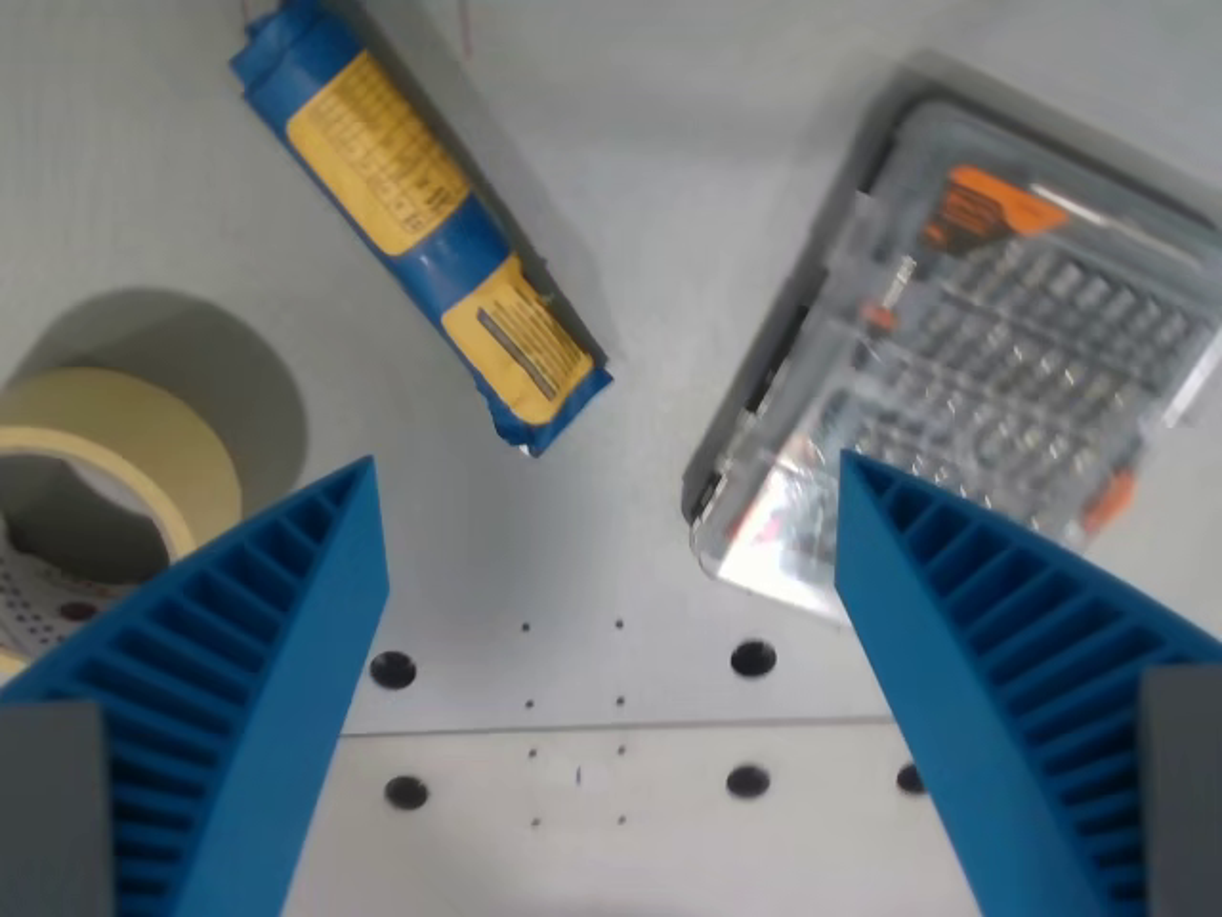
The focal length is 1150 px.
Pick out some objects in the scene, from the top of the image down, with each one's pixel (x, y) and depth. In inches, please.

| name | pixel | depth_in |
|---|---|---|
| blue and yellow packet | [300, 69] | 12.8 |
| clear plastic case | [999, 319] | 14.7 |
| masking tape roll | [126, 430] | 14.5 |

